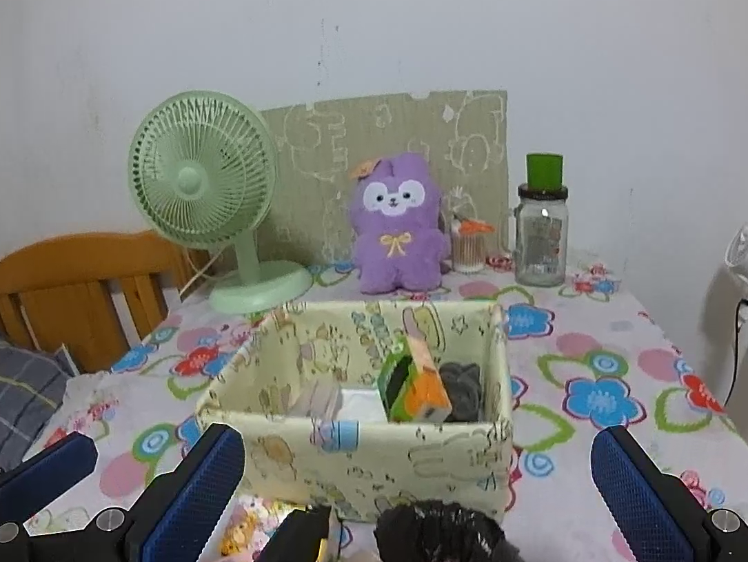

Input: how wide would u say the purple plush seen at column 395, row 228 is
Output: Side to side, the width of the purple plush seen at column 395, row 228 is about 13 cm.
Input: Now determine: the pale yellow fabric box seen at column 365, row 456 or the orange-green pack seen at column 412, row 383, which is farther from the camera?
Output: Out of the pale yellow fabric box seen at column 365, row 456 and the orange-green pack seen at column 412, row 383, the one further from the camera is the orange-green pack.
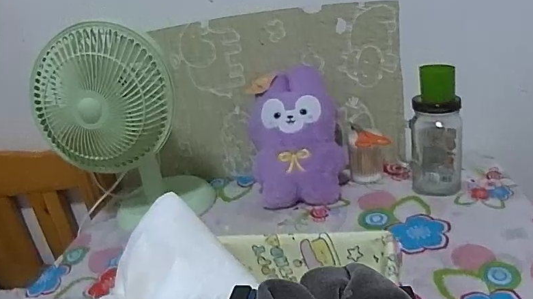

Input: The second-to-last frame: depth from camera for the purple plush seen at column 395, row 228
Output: The depth of the purple plush seen at column 395, row 228 is 59 cm.
